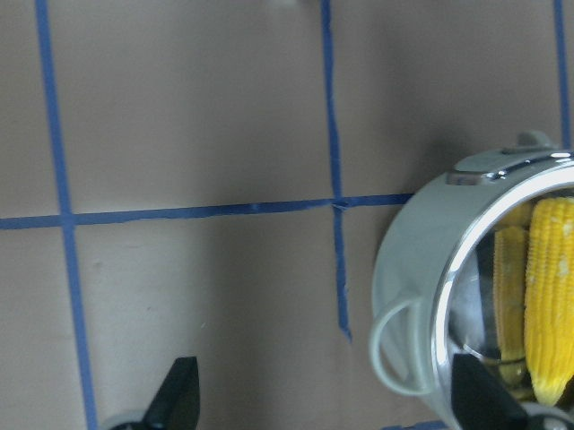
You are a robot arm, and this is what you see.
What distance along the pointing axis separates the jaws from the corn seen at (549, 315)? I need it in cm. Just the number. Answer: 18
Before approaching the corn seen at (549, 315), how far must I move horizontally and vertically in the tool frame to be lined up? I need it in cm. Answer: right by 20 and down by 5
